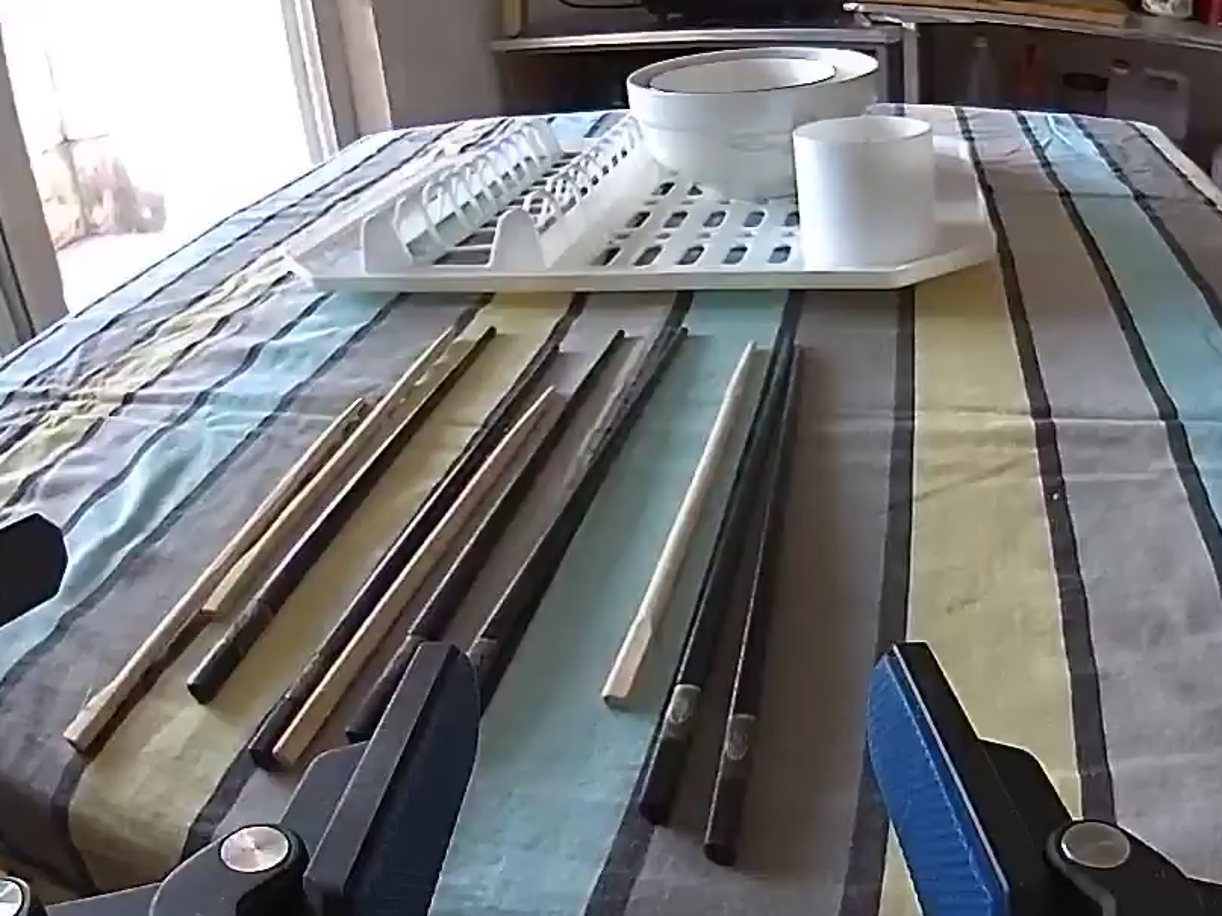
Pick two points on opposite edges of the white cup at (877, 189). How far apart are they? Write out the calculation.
Real size ≈ 6.4 cm
Edges: (798, 197), (934, 185)
Size in the image = √((934 − 798)² + (197 − 185)²) = 137 px
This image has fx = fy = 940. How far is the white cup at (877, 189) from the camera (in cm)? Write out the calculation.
Distance from the camera = focal length × real size ÷ size in the image = 940 × 6.4 ÷ 137 = 43.9 cm
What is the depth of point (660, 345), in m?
0.397
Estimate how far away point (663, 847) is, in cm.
18.9
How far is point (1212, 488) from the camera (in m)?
0.278
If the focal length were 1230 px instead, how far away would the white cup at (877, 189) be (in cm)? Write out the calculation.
Distance from the camera = focal length × real size ÷ size in the image = 1230 × 6.4 ÷ 137 = 57.5 cm
